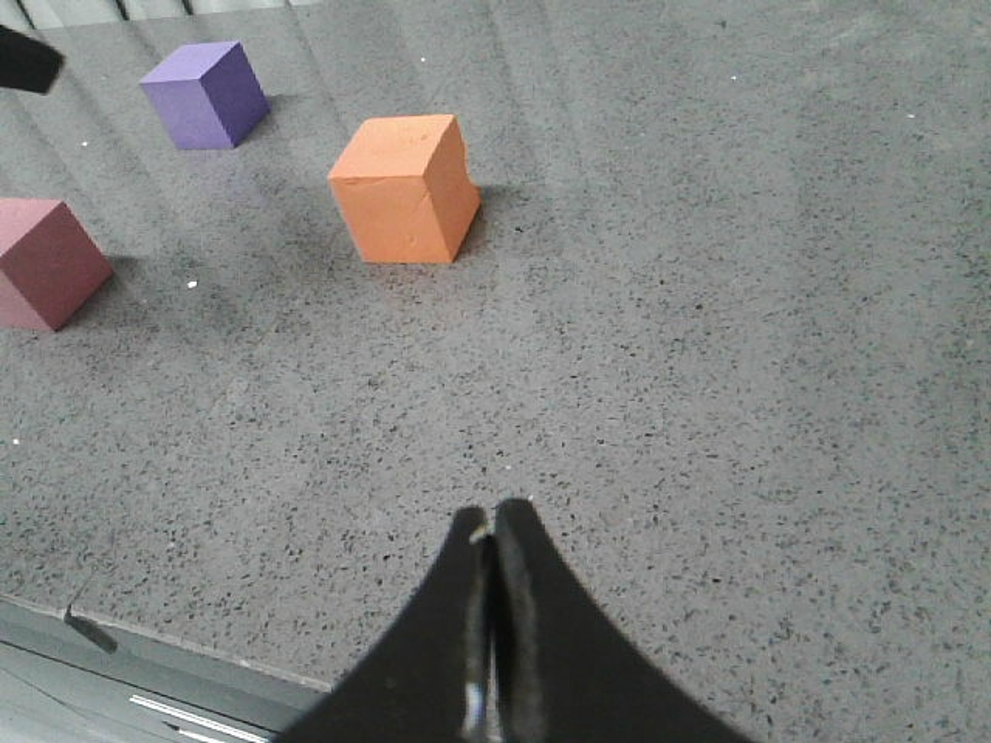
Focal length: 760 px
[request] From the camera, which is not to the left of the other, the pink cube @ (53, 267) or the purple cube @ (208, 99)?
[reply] the purple cube
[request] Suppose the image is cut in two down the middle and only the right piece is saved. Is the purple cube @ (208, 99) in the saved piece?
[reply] no
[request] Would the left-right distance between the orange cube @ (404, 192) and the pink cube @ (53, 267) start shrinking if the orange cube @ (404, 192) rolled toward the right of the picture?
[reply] no
